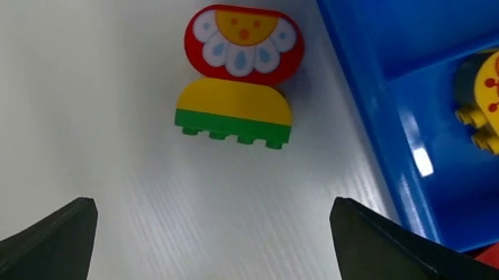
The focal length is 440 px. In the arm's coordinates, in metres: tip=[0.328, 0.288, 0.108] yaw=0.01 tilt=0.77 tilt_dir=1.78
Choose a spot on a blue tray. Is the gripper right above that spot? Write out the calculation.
Blue tray: at (406, 12)
Going straight down, the gripper lands at: (252, 159)
Offset right in the picture ≈ 0.084 m
Offset up in the picture ≈ 0.082 m
Picture right, in the arm's axes = (cos(yaw), sin(yaw)) = (cos(0.01), sin(0.01)) = (1.000, 0.010)
Picture up, in the arm's axes = (-sin(yaw), cos(yaw)) = (-0.010, 1.000)
Move = offset right × picture right + offset up × picture up = 0.084 × (1.000, 0.010) + 0.082 × (-0.010, 1.000) = (0.083, 0.083) m
Target = tip + move = (0.328, 0.288) + (0.083, 0.083) = (0.411, 0.371) m
Distance to move = √(0.083² + 0.083²) = 0.117 m
Lined up (within 0.02 m)? 0.117 ≥ 0.02, so no
